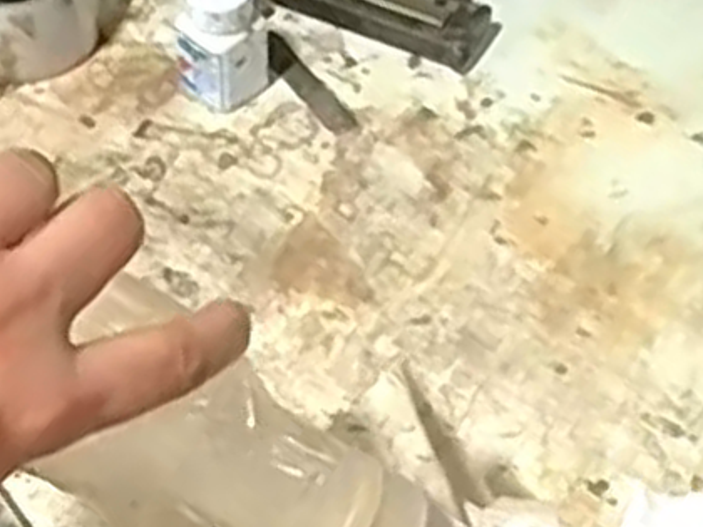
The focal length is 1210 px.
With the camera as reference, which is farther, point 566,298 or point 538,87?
point 538,87

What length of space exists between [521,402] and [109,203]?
0.32 m

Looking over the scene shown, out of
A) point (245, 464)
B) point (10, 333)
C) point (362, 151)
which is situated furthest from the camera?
point (362, 151)

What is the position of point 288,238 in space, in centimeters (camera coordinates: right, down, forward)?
(-3.3, -1.3, 63.9)

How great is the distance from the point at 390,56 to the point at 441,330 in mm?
207

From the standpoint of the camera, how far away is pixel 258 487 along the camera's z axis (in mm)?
338

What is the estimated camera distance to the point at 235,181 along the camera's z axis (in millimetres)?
664

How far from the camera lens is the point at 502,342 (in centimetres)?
59.2

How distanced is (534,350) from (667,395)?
0.217ft

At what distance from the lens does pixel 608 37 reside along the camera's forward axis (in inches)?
29.04

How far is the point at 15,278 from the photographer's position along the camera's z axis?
27.0cm

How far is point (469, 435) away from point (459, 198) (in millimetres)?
152

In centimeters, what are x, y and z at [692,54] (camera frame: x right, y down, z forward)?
(20.3, -12.4, 72.5)

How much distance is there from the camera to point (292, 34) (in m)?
0.73

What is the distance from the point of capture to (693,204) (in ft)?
2.12

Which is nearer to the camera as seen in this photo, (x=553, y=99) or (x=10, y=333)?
(x=10, y=333)

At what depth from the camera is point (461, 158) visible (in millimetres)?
675

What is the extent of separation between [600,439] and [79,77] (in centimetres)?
37.2

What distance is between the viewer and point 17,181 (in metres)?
0.28

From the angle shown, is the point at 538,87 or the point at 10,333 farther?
the point at 538,87

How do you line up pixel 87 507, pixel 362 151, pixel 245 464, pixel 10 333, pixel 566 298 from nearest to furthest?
pixel 10 333 → pixel 245 464 → pixel 87 507 → pixel 566 298 → pixel 362 151

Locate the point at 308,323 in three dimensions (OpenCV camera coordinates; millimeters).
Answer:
(-21, 30, 602)

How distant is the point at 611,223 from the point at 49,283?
0.42 meters
